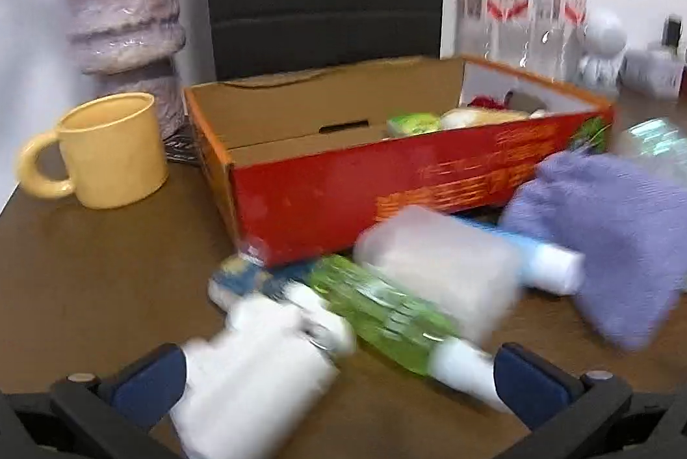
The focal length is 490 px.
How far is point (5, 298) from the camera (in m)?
0.290
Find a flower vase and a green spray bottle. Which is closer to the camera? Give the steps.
Flower vase: at (123, 4), depth ~ 40.4 cm
Green spray bottle: at (386, 317), depth ~ 23.9 cm
Depths: 23.9 < 40.4
Answer: green spray bottle
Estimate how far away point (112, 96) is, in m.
0.421
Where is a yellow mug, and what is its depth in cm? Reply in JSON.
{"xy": [106, 151], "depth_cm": 36.2}
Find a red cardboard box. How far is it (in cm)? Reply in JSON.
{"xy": [399, 187], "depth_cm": 30.2}
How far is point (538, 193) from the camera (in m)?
0.309
